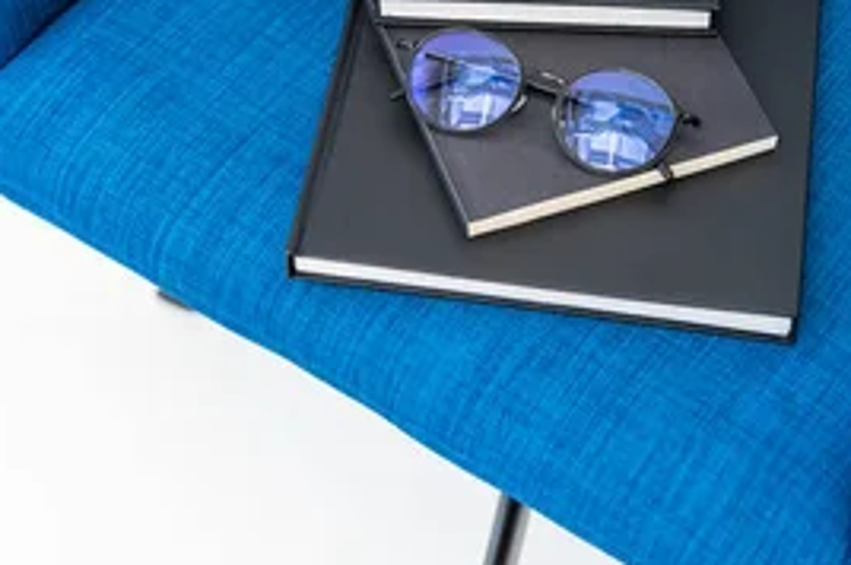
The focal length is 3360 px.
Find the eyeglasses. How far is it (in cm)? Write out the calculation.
Position in the image: (579, 103)
Endpoints: (411, 68), (696, 122)
Size in pixels = √((696 - 411)² + (122 - 68)²) = 290 px
Physical size ≈ 12.4 cm
Distance from the camera = focal length · physical size / size in pixels = 3360 · 12.4 / 290 = 143.7 cm
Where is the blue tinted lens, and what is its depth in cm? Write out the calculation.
Position in the image: (614, 122)
Endpoints: (557, 122), (674, 119)
Size in pixels = √((674 - 557)² + (122 - 119)²) = 117 px
Physical size ≈ 5.0 cm
Distance from the camera = focal length · physical size / size in pixels = 3360 · 5.0 / 117 = 143.6 cm
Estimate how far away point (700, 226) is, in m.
1.414
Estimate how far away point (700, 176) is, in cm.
143.4
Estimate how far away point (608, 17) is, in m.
1.470
